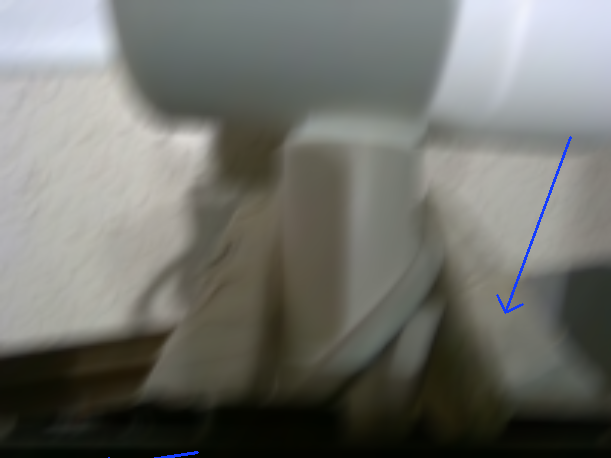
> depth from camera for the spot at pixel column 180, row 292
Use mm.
It's about 226 mm away.
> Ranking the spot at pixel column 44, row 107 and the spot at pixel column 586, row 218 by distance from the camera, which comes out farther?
That would be the spot at pixel column 586, row 218.
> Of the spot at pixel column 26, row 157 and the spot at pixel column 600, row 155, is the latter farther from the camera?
Yep.
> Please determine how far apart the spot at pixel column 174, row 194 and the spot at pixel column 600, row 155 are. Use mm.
243 mm
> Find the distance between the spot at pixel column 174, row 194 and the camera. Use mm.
Its depth is about 213 mm.
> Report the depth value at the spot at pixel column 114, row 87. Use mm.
Its depth is about 189 mm.
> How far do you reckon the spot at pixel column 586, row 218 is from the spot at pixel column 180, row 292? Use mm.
246 mm or so.
